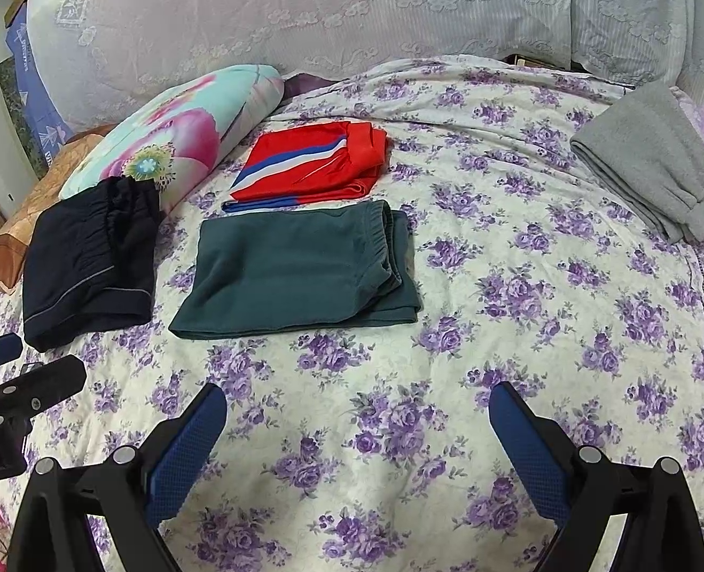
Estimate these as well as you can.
| lens-to-cream sheet at (x=357, y=464) distance | 0.22 m. |
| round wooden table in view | No. |
